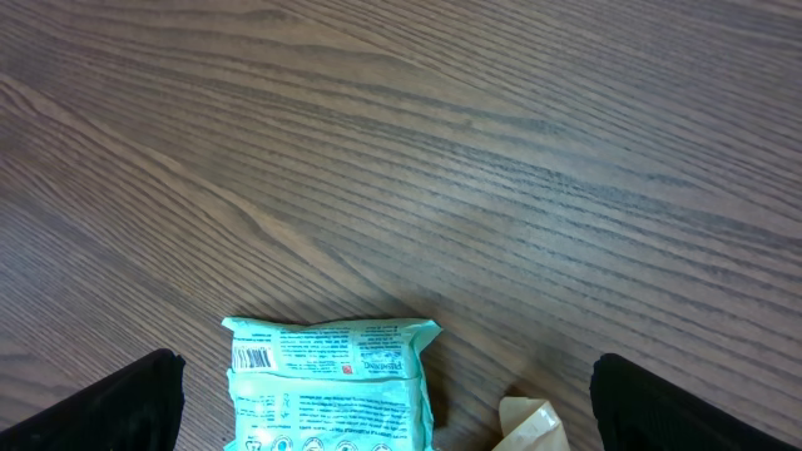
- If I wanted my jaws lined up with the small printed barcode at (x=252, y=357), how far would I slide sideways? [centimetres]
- 8.2 cm to the left
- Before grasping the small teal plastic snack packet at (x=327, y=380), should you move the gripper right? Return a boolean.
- false
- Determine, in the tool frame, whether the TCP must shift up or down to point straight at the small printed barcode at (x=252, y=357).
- down
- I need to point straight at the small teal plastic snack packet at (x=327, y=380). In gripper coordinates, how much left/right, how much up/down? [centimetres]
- 3.7 cm to the left; 9.1 cm down
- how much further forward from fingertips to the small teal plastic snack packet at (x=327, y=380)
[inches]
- 3.4 in
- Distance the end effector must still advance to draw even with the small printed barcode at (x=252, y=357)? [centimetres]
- 10.3 cm
